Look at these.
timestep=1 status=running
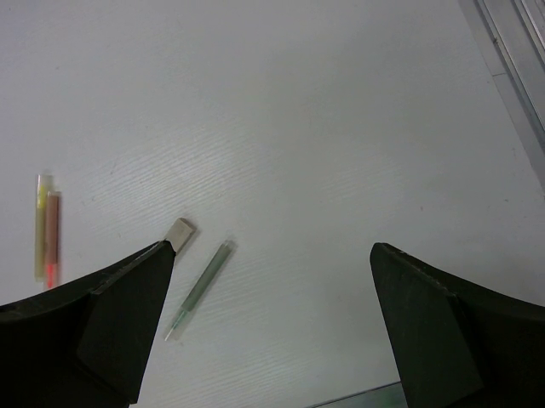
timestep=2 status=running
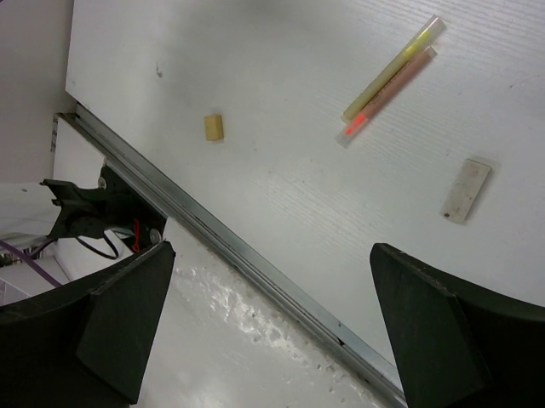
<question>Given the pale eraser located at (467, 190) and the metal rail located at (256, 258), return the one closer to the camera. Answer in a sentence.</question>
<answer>The closer one is the pale eraser.</answer>
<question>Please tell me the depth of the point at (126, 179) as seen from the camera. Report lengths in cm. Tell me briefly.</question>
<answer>Estimated at 60.0 cm.</answer>
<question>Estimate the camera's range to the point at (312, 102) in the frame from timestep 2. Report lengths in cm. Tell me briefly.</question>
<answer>About 36.8 cm from the camera.</answer>
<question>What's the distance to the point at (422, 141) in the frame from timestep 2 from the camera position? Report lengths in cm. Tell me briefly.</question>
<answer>Around 30.8 cm.</answer>
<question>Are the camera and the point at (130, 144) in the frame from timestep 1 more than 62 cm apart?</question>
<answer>No.</answer>
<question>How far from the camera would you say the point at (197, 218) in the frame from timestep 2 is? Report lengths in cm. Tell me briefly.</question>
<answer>Estimated at 52.4 cm.</answer>
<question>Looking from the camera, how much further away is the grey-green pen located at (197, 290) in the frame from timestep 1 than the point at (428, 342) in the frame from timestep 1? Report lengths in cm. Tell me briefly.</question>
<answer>About 23.8 cm.</answer>
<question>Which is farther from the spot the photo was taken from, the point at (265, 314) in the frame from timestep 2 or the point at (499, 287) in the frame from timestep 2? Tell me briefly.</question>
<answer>The point at (265, 314) in the frame from timestep 2.</answer>
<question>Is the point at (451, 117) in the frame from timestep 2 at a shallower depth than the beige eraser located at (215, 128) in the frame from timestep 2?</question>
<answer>Yes.</answer>
